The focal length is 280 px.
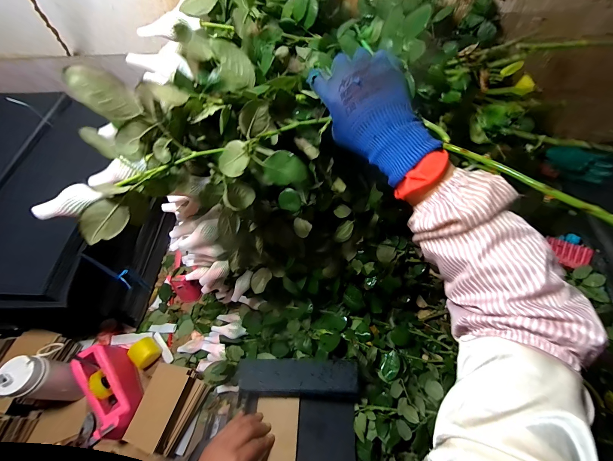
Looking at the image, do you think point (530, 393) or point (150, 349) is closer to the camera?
point (530, 393)

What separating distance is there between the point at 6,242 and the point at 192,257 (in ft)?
1.274

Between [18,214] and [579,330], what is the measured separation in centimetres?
94.7

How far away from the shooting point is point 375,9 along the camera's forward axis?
1.655 ft

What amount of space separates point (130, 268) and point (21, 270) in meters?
0.198

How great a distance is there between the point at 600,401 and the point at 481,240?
2.355 feet

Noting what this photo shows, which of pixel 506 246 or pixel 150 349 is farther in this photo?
pixel 150 349

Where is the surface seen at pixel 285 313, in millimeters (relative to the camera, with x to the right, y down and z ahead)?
(-50, 198, 671)

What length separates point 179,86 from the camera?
0.359 m

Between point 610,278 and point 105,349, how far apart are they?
1.312 metres

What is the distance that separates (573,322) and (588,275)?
0.735 metres

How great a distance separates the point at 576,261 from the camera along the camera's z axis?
2.517 feet

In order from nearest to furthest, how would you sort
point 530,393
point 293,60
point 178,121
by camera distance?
point 530,393 < point 178,121 < point 293,60

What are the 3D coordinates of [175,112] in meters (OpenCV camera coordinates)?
(-0.157, -0.141, 0.336)

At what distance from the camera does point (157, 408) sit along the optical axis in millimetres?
595

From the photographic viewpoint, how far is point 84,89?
26.1 cm

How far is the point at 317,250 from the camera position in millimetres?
583

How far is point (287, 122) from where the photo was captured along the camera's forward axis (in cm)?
34.5

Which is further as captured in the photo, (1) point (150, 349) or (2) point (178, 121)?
(1) point (150, 349)

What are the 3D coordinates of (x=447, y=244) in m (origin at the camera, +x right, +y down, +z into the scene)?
(0.148, 0.015, 0.297)

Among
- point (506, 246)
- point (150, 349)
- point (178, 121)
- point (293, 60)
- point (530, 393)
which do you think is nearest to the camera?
point (530, 393)

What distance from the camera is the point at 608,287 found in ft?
2.478

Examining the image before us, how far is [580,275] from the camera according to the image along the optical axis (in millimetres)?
760
